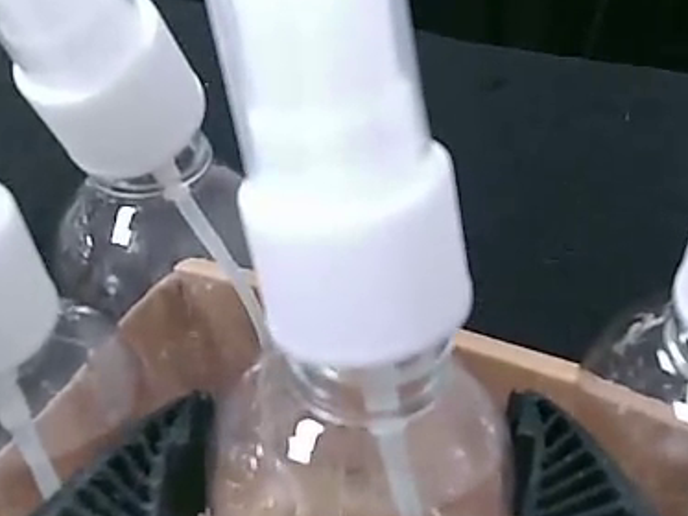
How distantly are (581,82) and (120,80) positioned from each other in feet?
0.777

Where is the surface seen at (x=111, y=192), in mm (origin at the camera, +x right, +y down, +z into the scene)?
(-35, -10, 126)

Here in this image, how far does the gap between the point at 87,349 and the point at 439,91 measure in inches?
8.89

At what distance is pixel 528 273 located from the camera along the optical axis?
0.811 ft

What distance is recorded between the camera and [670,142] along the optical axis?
289 mm

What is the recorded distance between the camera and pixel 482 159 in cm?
28.5

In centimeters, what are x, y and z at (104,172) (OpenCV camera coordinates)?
(-3.4, -1.2, 12.0)

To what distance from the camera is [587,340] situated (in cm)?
22.7

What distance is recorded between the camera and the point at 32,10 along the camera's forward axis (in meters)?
0.100

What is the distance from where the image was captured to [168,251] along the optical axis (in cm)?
13.6

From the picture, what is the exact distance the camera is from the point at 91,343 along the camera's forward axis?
0.377ft

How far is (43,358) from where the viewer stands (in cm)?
10.6

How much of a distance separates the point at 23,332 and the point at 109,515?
0.080ft

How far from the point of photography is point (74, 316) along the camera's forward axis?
4.47 inches

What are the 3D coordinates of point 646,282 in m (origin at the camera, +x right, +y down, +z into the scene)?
(0.087, 0.007, 0.245)
